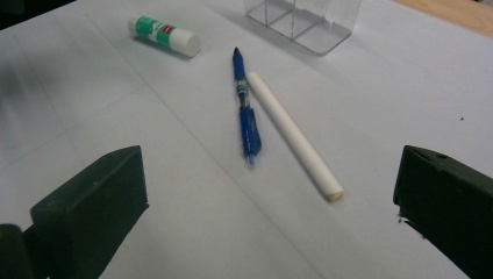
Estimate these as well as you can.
Prompt: The glue stick located at [171, 37]: how wide? (Unit: centimeters) Leave out the unit.
Response: 2.3

Prompt: Which is closer: the blue pen located at [250, 136], the glue stick located at [171, 37]?
Response: blue pen

